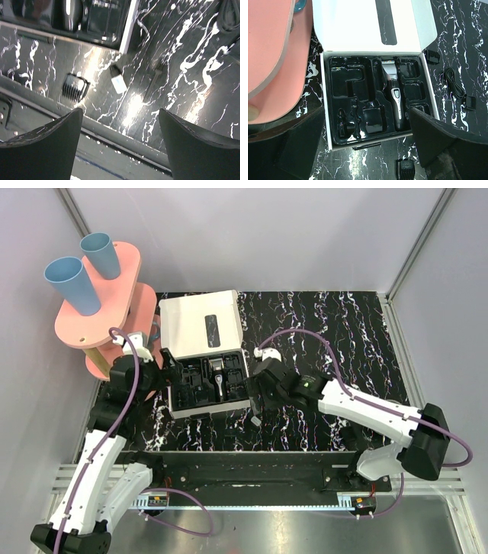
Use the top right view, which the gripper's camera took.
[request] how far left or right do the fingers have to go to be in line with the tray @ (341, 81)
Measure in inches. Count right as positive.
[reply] -2.6
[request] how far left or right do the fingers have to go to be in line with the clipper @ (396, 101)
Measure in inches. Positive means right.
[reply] 2.7
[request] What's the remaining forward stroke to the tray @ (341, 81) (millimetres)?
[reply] 175
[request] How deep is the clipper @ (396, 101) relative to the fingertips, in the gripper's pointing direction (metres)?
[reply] 0.130
